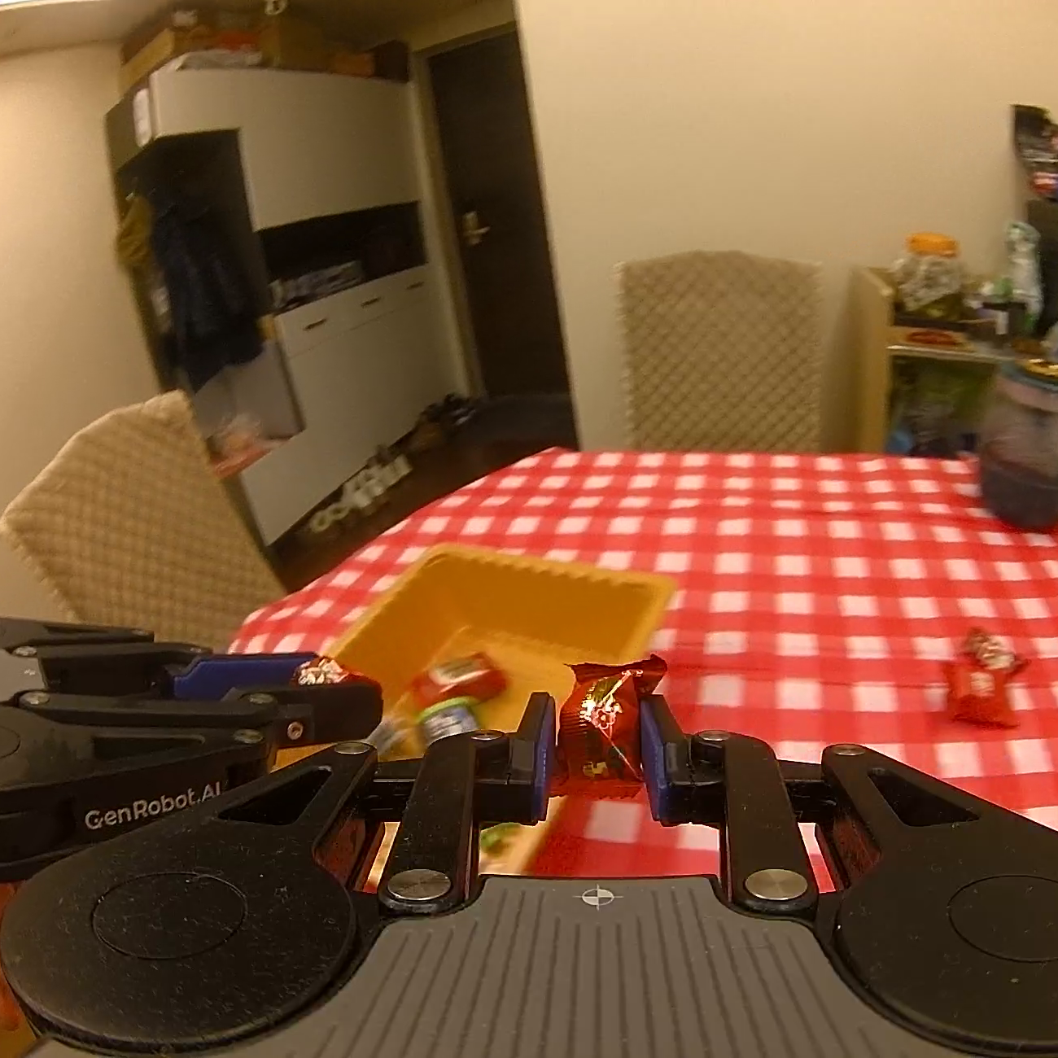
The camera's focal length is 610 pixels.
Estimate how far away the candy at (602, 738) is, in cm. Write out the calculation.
Real size ≈ 3.1 cm
Opposite edges: (591, 796), (617, 666)
Size in the image = √((617 − 591)² + (796 − 666)²) = 133 px
Depth = focal length × real size / size in the image = 610 × 3.1 / 133 = 14.2 cm
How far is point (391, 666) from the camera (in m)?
0.445
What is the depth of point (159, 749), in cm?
9.9
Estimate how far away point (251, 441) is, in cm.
211.6
